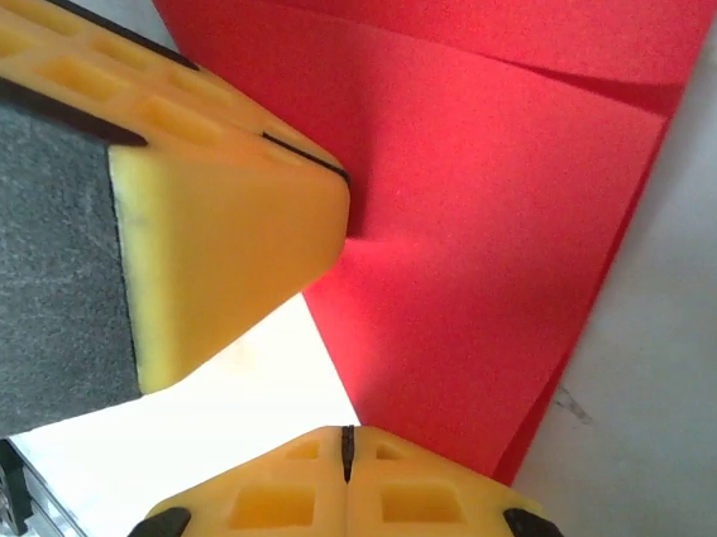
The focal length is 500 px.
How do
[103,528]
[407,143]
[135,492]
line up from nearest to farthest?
[407,143], [135,492], [103,528]

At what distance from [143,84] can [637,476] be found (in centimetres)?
8.9

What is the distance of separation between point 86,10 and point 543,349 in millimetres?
94

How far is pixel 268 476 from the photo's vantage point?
0.236ft

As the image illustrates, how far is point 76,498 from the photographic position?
0.241 meters

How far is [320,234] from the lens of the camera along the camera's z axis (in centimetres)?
7.9

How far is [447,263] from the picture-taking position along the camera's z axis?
78 mm

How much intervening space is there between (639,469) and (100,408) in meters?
0.075

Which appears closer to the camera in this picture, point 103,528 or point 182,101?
point 182,101

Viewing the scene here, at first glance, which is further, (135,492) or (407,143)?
(135,492)

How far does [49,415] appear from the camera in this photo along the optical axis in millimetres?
65

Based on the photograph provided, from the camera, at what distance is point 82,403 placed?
0.065m

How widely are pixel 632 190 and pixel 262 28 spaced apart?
0.213ft

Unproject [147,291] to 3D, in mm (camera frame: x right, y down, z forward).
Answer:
(-25, 3, 58)

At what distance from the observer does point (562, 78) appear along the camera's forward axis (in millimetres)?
61

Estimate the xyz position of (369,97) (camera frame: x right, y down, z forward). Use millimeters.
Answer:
(2, -27, 78)

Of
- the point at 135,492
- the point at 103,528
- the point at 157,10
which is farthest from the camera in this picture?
the point at 103,528

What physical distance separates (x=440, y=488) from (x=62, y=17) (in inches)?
3.62

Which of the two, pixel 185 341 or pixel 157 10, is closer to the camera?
pixel 185 341

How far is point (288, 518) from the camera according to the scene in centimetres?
7.3

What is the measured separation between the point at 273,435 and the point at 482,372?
6.4 centimetres

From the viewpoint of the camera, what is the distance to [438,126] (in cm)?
7.3

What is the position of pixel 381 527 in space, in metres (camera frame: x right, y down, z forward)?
(0.003, 0.032, 0.060)
